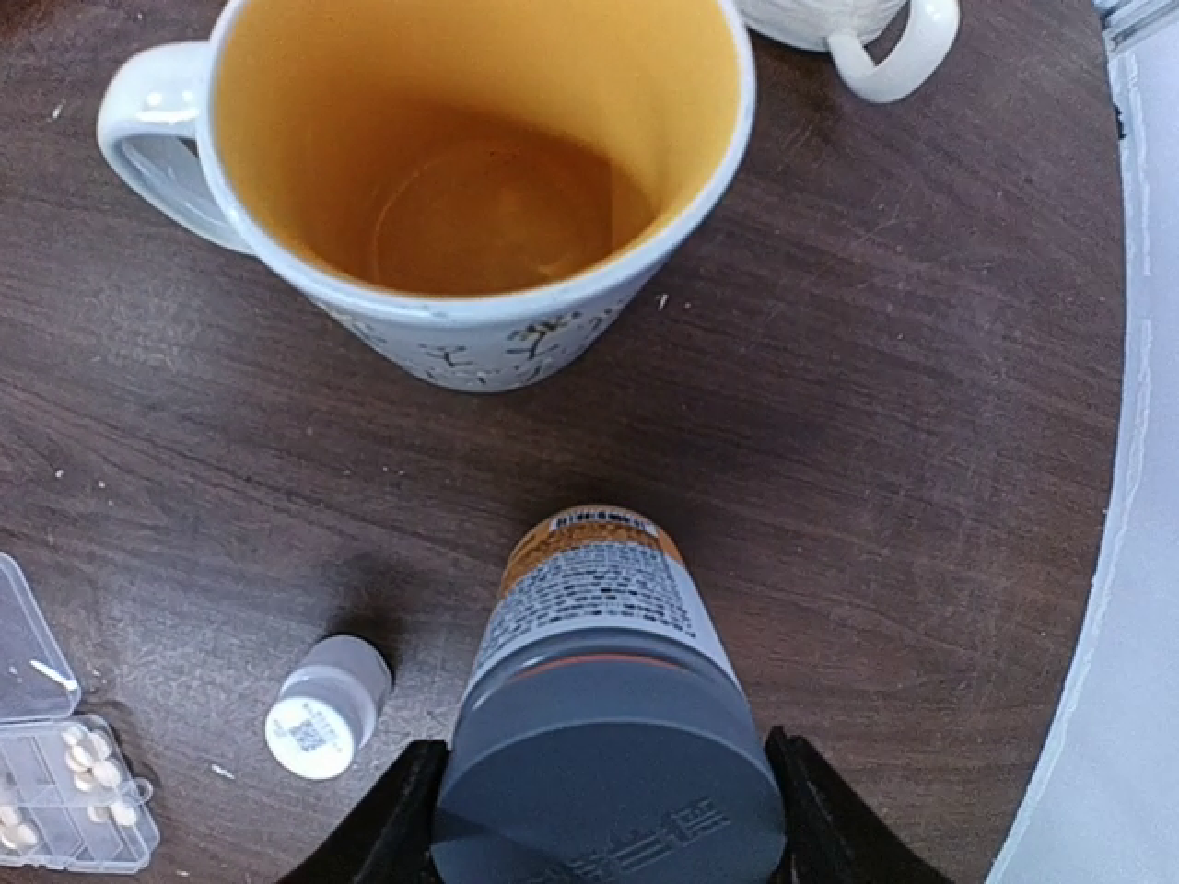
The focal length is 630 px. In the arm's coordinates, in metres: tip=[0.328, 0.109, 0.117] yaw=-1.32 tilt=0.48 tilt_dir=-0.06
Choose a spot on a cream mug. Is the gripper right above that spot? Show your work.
Cream mug: at (472, 174)
Where the gripper would land: (608, 771)
Gap right in the picture ≈ -0.026 m
Gap up in the picture ≈ 0.144 m
Picture right, in the arm's axes = (cos(yaw), sin(yaw)) = (cos(-1.32), sin(-1.32)) = (0.248, -0.969)
Picture up, in the arm's axes = (-sin(yaw), cos(yaw)) = (0.969, 0.248)
Move = gap right * picture right + gap up * picture up = -0.026 * (0.248, -0.969) + 0.144 * (0.969, 0.248) = (0.133, 0.061) m
Target = tip + move = (0.328, 0.109) + (0.133, 0.061) = (0.461, 0.170) m
Distance to move = sqrt(0.133^2 + 0.061^2) = 0.146 m
Lined up (within 0.02 m)? 0.146 >= 0.02, so no
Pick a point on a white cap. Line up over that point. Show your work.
White cap: at (321, 722)
Where the gripper would land: (608, 771)
Gap right in the picture ≈ -0.066 m
Gap up in the picture ≈ -0.015 m, after correcting for the viewing angle (in raw pixels, the point is above the landing spot)
Picture right, in the arm's axes = (cos(yaw), sin(yaw)) = (cos(-1.32), sin(-1.32)) = (0.248, -0.969)
Picture up, in the arm's axes = (-sin(yaw), cos(yaw)) = (0.969, 0.248)
Move = gap right * picture right + gap up * picture up = -0.066 * (0.248, -0.969) + (-0.015) * (0.969, 0.248) = (-0.031, 0.060) m
Target = tip + move = (0.328, 0.109) + (-0.031, 0.060) = (0.297, 0.169) m
Distance to move = sqrt((-0.031)^2 + 0.060^2) = 0.068 m
Already lined up (within 0.02 m)? 0.068 >= 0.02, so no
